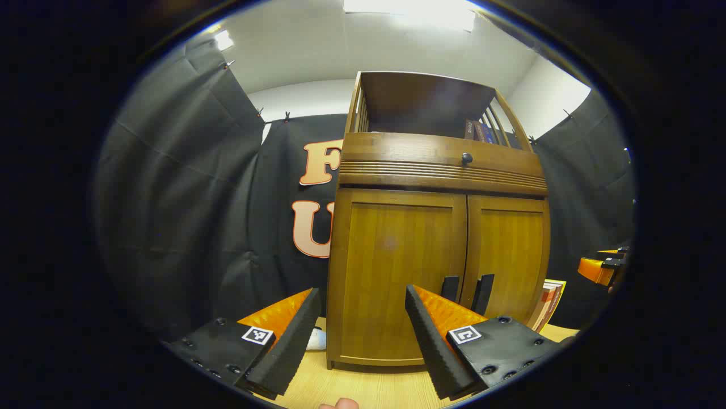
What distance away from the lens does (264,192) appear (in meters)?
0.94

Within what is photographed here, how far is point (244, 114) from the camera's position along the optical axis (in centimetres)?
77.7

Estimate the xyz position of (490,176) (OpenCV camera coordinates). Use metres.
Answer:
(0.313, -0.086, 0.355)

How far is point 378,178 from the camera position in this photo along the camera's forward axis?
1.257 ft

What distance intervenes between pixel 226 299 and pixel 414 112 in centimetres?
146.0

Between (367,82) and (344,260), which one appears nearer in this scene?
(344,260)

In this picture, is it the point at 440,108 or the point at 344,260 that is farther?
the point at 440,108

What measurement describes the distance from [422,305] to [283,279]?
100.2cm

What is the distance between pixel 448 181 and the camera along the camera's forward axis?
36.4 cm

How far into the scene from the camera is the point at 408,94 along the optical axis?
0.67 metres

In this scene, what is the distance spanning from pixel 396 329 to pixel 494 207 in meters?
0.39

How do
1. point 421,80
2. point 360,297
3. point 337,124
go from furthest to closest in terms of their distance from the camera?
point 337,124
point 421,80
point 360,297

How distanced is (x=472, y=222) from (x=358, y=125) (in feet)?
1.65

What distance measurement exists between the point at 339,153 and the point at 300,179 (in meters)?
0.27

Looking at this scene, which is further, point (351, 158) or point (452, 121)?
point (452, 121)

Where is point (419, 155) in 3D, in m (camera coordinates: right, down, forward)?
(0.134, -0.138, 0.388)

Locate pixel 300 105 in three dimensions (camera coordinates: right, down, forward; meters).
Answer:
(-0.522, -0.987, 1.257)

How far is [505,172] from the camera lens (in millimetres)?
351

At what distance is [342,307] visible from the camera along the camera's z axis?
341 mm

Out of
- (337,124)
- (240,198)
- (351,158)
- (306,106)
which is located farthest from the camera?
(306,106)

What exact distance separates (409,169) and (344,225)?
196mm

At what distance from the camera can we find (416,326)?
0.319 feet

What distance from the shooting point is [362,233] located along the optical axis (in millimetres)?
370
